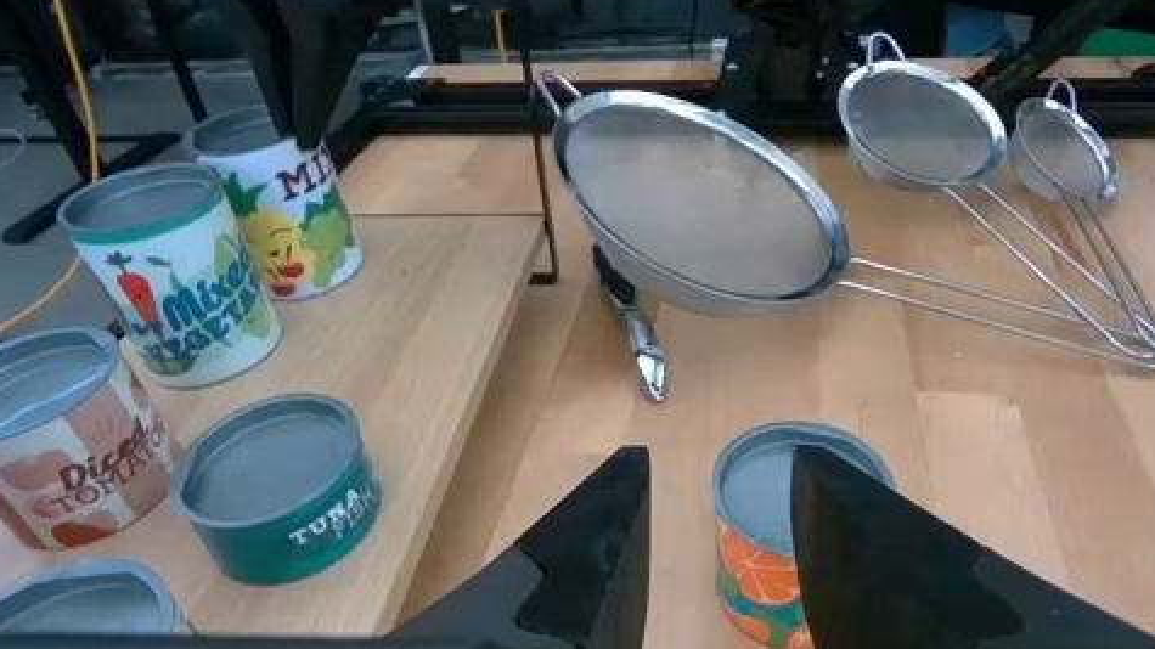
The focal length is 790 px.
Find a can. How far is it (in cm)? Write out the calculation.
Position in the image: (147, 222)
Endpoints: (124, 173), (227, 377)
Size in pixels = sqrt((227 - 124)^2 + (377 - 173)^2) = 229 px
Real size ≈ 10.1 cm
Depth = focal length * real size / size in pixels = 790 * 10.1 / 229 = 34.8 cm
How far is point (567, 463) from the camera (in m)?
0.37
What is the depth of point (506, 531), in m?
0.34
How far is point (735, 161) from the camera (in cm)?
50.9
